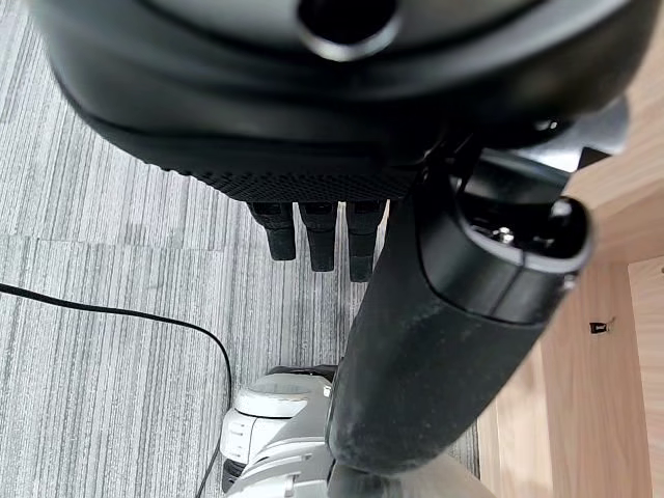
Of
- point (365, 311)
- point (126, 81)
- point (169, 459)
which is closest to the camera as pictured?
point (126, 81)

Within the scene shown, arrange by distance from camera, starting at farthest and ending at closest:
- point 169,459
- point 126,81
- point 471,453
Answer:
point 471,453
point 169,459
point 126,81

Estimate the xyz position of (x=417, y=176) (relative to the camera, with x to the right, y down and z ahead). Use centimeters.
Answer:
(1.4, -1.7, 6.3)

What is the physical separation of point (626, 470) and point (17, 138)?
1350 millimetres

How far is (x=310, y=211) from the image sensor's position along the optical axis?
0.138 m

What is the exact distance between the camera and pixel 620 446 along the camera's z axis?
2.065 feet

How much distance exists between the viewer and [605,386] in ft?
2.134

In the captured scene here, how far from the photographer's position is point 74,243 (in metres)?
0.572

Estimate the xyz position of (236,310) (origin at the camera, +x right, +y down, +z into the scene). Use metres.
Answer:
(-0.214, 0.095, 0.604)

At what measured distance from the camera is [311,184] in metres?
0.075

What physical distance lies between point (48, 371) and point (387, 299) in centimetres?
71.2

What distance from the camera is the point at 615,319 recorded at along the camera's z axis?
0.684 metres

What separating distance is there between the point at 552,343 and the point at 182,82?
76.8 cm

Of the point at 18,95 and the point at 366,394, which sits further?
the point at 18,95

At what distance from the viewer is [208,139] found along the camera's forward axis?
0.182 feet

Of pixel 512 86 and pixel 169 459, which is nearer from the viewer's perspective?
pixel 512 86

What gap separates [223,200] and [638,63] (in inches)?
26.23

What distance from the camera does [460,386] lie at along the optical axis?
6.6cm

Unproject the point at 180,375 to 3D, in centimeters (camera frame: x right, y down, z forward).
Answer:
(-30.0, 20.3, 56.5)

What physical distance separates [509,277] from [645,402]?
0.882 m

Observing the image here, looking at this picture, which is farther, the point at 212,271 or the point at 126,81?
the point at 212,271

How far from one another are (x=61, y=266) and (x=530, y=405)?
90.7 cm

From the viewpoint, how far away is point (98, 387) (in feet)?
1.761
